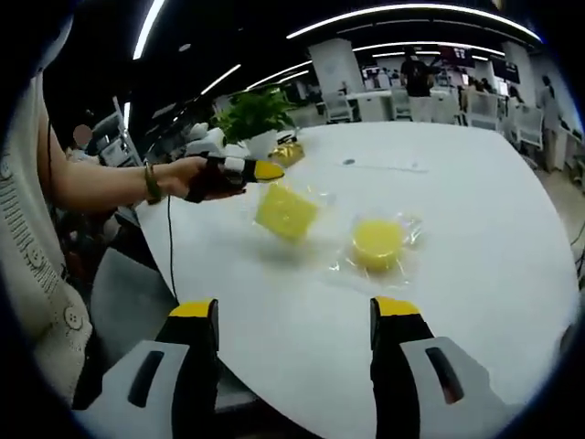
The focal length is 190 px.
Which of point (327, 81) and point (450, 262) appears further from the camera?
point (327, 81)

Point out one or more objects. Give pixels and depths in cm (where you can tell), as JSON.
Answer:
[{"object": "square block", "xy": [285, 211], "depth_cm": 32.1}, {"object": "table", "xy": [476, 237]}, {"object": "round block", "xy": [377, 243], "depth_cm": 25.6}]

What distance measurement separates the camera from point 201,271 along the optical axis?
38.3 centimetres

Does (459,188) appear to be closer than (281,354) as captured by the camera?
No

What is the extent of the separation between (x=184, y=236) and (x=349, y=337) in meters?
0.549

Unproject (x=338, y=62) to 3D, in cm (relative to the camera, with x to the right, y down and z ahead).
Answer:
(116.0, -399.6, 374.1)

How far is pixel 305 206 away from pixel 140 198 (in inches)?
11.79

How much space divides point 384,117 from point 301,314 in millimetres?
3258

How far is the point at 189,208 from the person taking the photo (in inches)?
28.83

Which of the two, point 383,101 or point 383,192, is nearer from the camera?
point 383,192

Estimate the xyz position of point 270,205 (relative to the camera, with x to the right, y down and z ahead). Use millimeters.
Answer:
(-40, -19, 321)

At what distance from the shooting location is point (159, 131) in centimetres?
406.3

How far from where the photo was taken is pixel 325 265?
303 millimetres

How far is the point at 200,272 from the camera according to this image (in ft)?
1.256

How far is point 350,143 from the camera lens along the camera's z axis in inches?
29.46

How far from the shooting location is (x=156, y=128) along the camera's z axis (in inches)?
156.40

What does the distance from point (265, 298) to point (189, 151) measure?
28.7cm

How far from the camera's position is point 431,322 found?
16.7 centimetres
